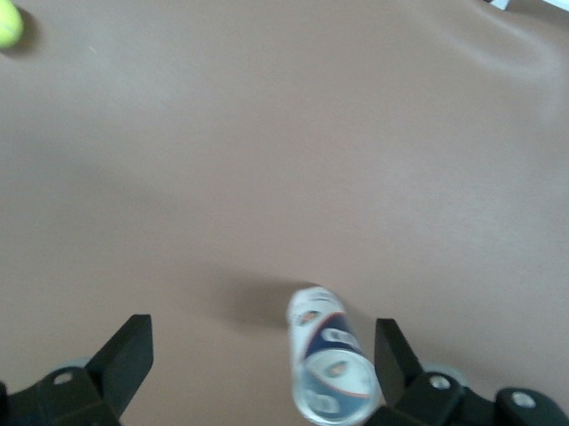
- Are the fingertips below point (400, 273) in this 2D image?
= Yes.
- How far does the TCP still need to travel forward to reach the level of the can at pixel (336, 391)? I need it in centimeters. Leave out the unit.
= 17.1
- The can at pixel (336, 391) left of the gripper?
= No.
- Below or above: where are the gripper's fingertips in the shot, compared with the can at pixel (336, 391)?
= Above.
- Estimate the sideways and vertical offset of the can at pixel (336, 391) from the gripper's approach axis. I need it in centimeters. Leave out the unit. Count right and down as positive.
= (5.4, 13.3)
